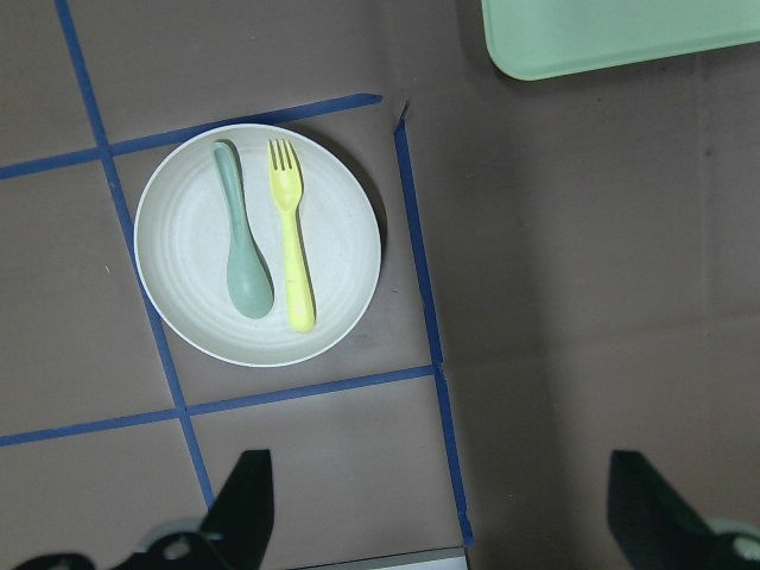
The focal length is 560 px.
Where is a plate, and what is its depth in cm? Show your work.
Pixel: (181, 222)
Opposite edges: (134, 245), (379, 245)
Size in pixels = 379 − 134 = 245 px
True size ≈ 20.1 cm
Distance from the camera = focal length × true size / size in pixels = 560 × 20.1 / 245 = 45.9 cm
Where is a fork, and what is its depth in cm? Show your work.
Pixel: (286, 181)
Opposite edges: (282, 140), (300, 331)
Size in pixels = √((300 − 282)² + (331 − 140)²) = 192 px
True size ≈ 16.0 cm
Distance from the camera = focal length × true size / size in pixels = 560 × 16.0 / 192 = 46.7 cm
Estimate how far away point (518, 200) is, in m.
0.465
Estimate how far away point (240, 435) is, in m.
0.527
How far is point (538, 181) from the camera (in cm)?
46.1
